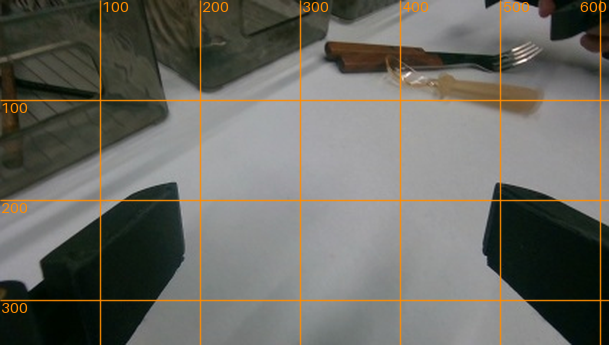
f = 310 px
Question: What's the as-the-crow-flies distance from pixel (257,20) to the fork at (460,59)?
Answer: 19.5 cm.

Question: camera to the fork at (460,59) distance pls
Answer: 29.7 cm.

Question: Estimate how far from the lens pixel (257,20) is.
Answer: 23.4 cm.

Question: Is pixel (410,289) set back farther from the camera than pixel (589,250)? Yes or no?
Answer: Yes.

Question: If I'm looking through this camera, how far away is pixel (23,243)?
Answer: 13.9 cm.

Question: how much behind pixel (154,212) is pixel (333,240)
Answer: 8.7 cm.

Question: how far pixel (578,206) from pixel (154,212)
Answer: 24.1 cm.

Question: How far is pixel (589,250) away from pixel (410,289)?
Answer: 9.5 cm.

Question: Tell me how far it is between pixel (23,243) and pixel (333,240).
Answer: 14.2 cm.

